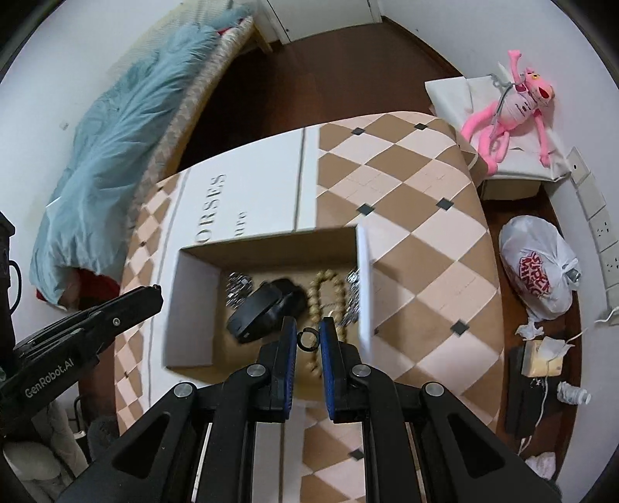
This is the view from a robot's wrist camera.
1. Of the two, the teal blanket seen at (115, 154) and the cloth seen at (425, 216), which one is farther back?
The farther one is the teal blanket.
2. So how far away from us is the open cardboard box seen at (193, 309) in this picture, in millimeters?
Approximately 222 millimeters.
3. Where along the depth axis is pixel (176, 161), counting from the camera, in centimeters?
It's roughly 60.6 centimeters from the lens.
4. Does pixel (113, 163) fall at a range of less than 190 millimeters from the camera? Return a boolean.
False
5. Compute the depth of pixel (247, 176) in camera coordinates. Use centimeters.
Depth: 30.9 centimeters.
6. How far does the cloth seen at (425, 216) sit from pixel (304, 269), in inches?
Looks like 5.1 inches.
